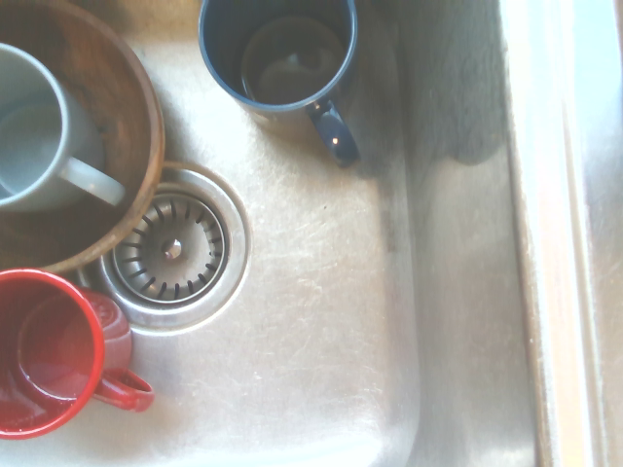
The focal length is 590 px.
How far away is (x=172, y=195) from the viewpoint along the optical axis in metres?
0.397

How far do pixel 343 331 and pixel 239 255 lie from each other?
8.5cm

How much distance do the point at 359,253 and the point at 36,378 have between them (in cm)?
21.8

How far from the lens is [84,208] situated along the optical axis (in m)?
0.383

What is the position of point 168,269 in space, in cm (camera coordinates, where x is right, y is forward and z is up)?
(-9.6, 39.6, -2.8)

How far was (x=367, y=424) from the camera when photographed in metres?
0.382

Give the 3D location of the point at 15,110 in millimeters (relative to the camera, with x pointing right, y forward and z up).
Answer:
(-190, 381, 75)

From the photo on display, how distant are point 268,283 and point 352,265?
2.27 inches

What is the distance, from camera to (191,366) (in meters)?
0.388

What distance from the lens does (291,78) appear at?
39.3 cm

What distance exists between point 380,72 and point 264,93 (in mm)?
79

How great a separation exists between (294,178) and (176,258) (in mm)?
96

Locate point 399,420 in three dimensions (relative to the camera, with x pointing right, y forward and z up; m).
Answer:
(0.056, 0.383, -0.125)

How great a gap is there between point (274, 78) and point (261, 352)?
0.595 feet

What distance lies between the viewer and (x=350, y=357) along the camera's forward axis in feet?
1.268

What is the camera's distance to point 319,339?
38.8 centimetres

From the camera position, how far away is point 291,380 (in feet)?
1.267

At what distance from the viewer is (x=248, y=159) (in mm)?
397
